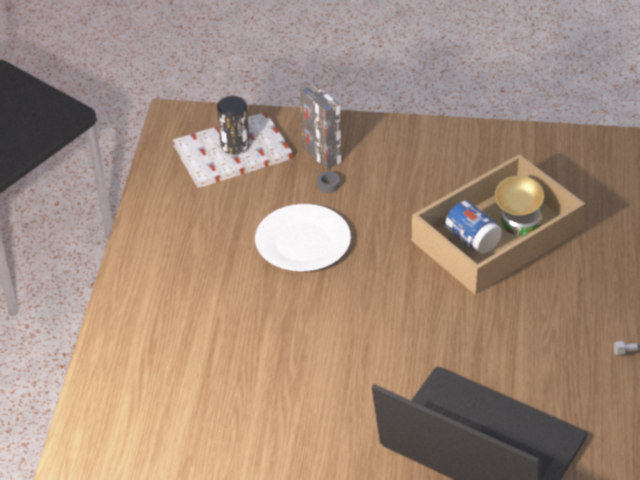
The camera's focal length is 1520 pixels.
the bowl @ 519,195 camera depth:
3.21 meters
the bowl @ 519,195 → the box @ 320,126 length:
0.45 meters
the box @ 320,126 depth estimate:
3.29 meters
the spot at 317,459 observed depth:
2.79 meters
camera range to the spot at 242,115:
3.30 meters
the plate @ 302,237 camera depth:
3.20 meters
